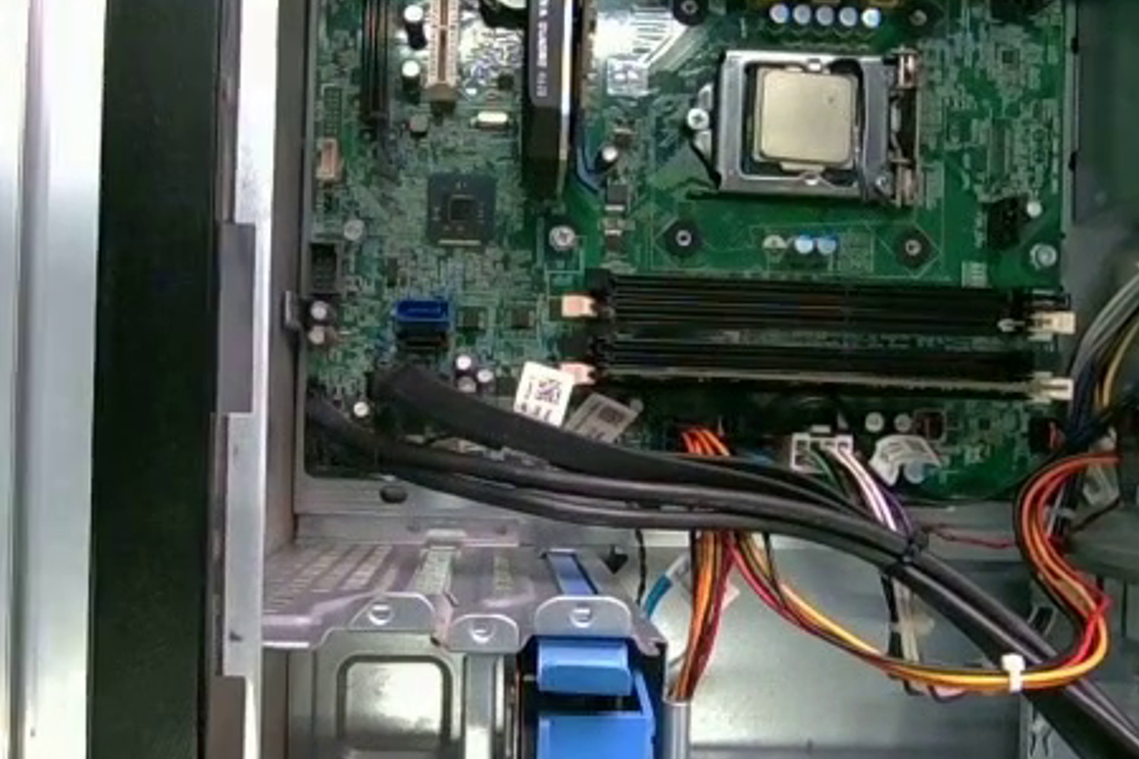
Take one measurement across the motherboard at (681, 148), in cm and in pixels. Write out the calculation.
Actual size ≈ 24.6 cm
Edge pixels: (308, 145), (1065, 152)
Size in the image = √((1065 - 308)² + (152 - 145)²) = 757 px
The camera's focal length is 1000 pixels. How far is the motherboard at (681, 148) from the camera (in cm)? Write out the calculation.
Distance = focal length · actual size / size in the image = 1000 · 24.6 / 757 = 32.5 cm
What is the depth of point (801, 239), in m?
0.317
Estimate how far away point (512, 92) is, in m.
0.319
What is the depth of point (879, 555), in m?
0.261
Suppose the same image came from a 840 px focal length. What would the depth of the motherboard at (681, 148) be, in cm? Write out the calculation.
Distance = focal length · actual size / size in the image = 840 · 24.6 / 757 = 27.3 cm
